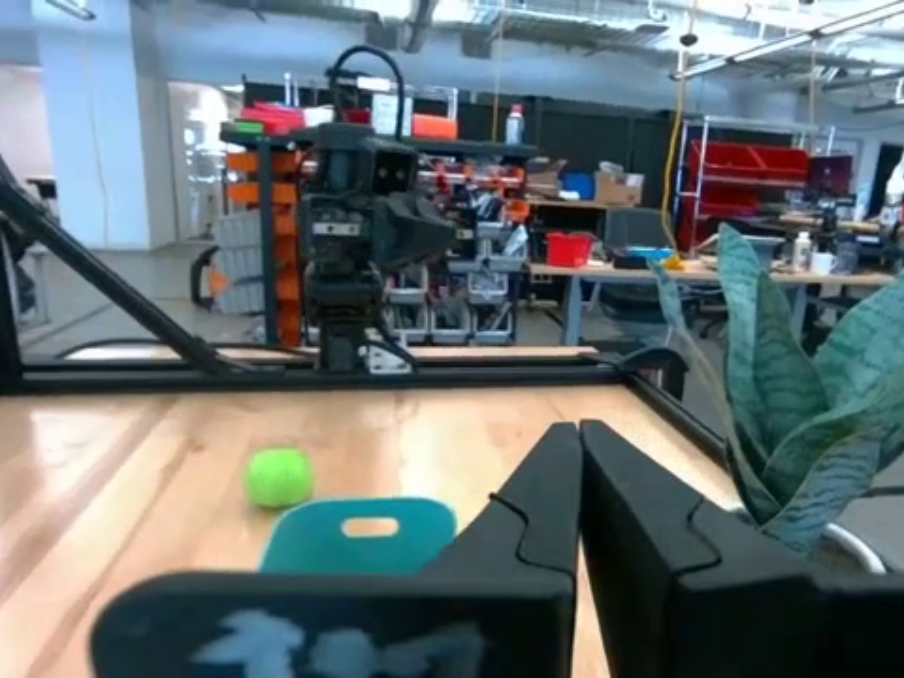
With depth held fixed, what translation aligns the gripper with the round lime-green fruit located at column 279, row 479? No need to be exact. 19 centimetres to the left; 20 centimetres down.
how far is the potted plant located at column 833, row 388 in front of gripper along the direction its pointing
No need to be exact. 19 centimetres.
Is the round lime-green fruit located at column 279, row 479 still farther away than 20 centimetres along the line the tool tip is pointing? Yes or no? Yes.
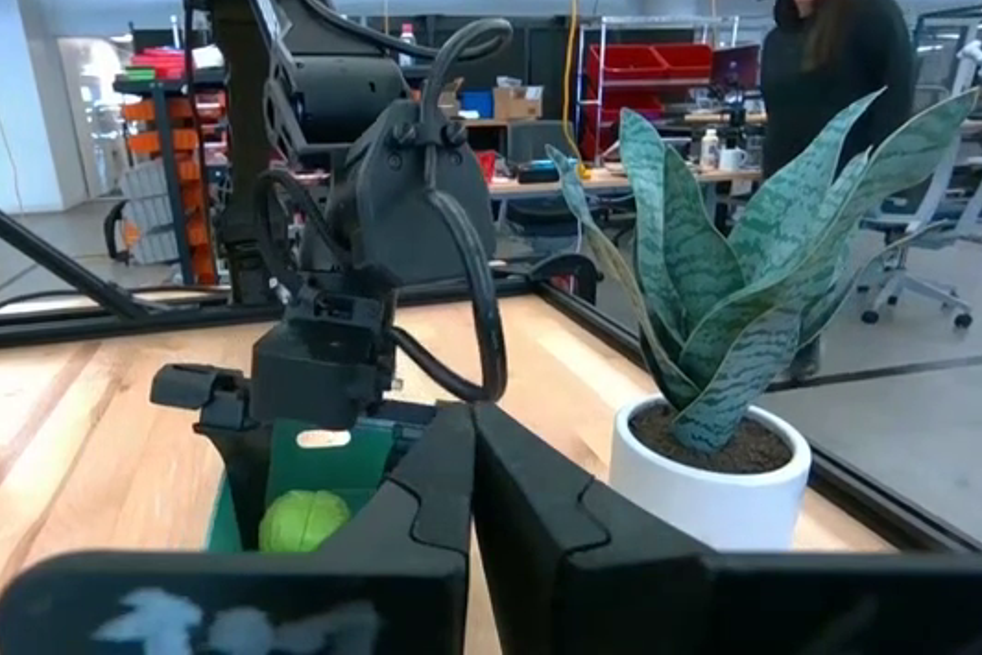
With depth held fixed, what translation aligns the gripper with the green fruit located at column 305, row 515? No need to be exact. 7 centimetres to the left; 15 centimetres down.
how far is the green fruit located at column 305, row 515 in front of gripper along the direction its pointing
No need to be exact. 16 centimetres.
